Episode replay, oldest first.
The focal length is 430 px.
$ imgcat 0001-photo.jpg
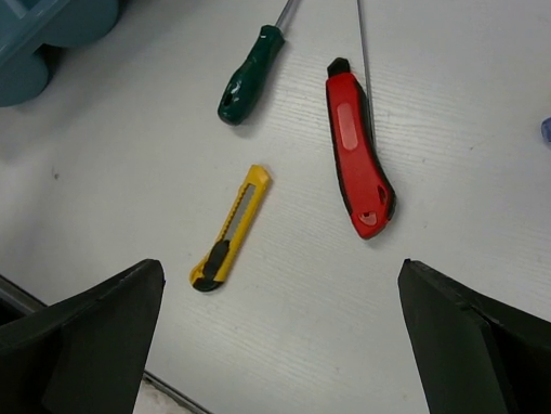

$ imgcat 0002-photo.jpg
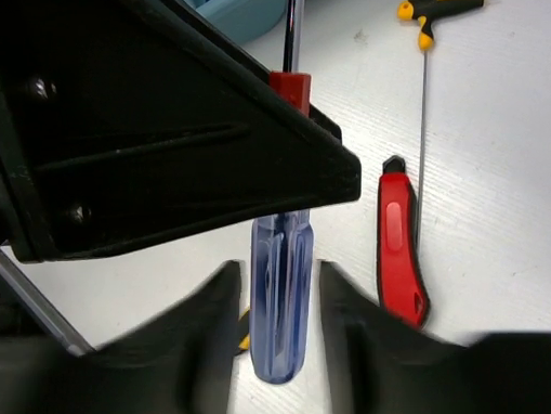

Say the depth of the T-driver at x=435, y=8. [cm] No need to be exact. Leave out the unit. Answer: 40
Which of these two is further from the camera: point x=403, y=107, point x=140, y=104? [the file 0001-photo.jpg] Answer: point x=140, y=104
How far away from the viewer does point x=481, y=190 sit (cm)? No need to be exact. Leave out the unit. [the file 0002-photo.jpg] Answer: 35
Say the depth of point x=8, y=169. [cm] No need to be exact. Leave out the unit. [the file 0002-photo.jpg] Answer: 9
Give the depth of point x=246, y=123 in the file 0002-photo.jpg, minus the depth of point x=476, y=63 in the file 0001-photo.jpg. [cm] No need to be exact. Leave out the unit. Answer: -23
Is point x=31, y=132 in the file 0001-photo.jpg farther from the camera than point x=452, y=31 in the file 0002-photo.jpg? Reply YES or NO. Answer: YES
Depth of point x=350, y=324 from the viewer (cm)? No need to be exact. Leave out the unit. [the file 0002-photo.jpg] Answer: 9
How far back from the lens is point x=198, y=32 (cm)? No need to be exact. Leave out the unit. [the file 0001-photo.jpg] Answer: 44
